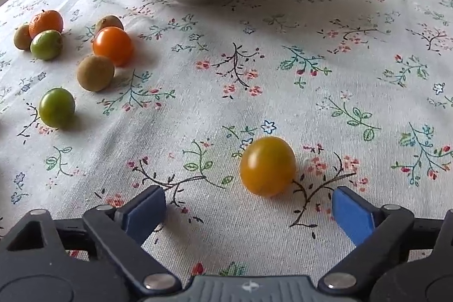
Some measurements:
**Question:** If a sideways scanning beam hits the green fruit at (56, 107) after the yellow-orange tomato at (268, 167), is it travelling toward the right or left?
**Answer:** left

**Question:** Which side of the image centre has room free of the orange fruit at (111, 42), right or left?
**Answer:** right

**Question:** In a Cartesian frame with y pointing up over the image, would subtracting the y of the yellow-orange tomato at (268, 167) from the y of the green fruit at (56, 107) give a negative or positive number?
**Answer:** positive

**Question:** Spin the picture a full turn in its own plane. Which side of the yellow-orange tomato at (268, 167) is the green fruit at (56, 107) on then, right or left?
**Answer:** left

**Question:** Does hugging the right side of the frame give less or more clearance from the orange fruit at (111, 42) than hugging the left side?
**Answer:** more

